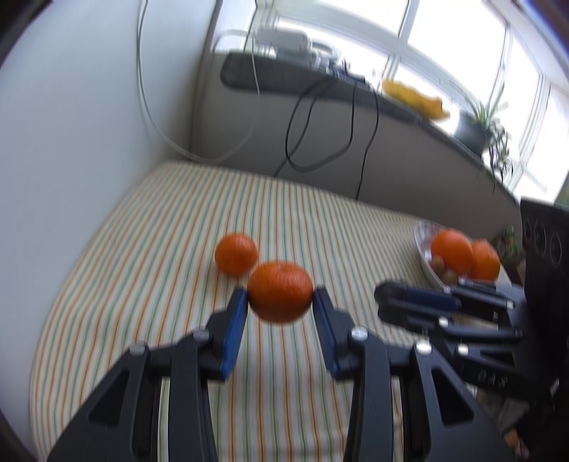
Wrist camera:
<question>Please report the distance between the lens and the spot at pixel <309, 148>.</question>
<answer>17 in</answer>
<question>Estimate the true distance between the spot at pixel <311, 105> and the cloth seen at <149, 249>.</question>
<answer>15 in</answer>
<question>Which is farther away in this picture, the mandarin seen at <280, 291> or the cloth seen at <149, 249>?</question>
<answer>The cloth</answer>
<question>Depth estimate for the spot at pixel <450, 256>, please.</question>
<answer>9 in</answer>
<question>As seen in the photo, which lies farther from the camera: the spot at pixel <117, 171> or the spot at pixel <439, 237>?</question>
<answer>The spot at pixel <439, 237></answer>
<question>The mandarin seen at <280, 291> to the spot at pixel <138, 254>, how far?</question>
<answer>6 in</answer>
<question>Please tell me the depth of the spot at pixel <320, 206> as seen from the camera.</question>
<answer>12 in</answer>
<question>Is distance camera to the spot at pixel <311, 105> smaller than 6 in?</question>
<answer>No</answer>
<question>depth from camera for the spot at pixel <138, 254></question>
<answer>7 in</answer>
